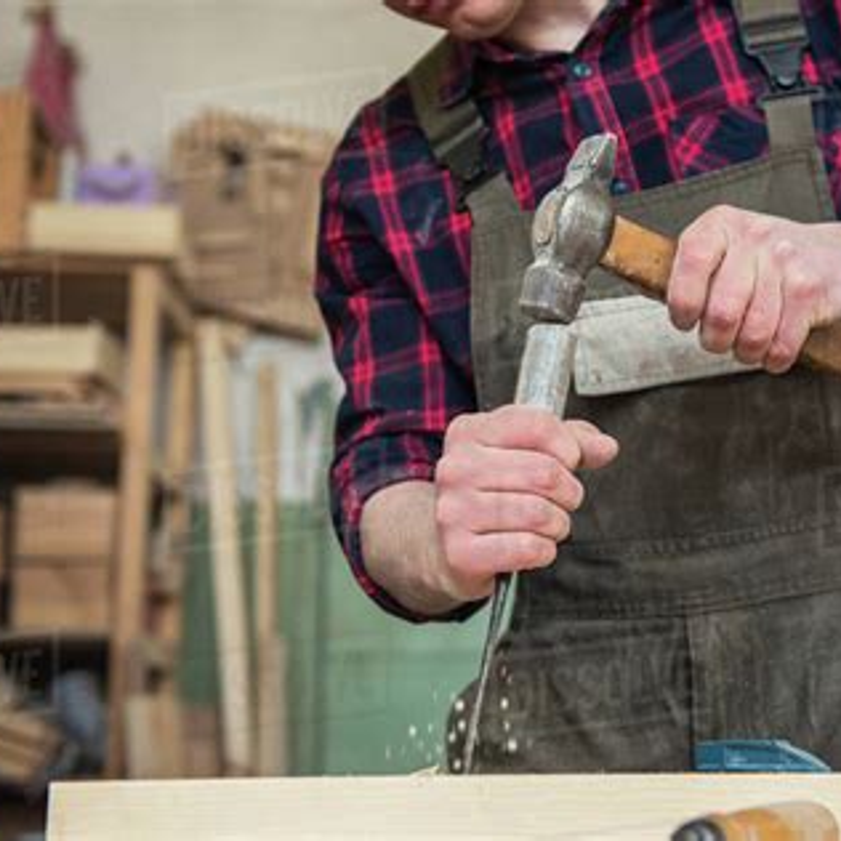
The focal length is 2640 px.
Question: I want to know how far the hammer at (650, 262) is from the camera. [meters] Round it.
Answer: 1.64 m

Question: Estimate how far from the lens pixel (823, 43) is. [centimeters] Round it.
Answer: 179 cm

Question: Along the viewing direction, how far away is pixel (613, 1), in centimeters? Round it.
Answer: 183 cm

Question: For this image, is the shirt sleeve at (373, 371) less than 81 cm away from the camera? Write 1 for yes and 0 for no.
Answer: 0

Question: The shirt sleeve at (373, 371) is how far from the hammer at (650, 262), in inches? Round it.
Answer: 12 in

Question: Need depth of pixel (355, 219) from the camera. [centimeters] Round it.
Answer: 190 cm

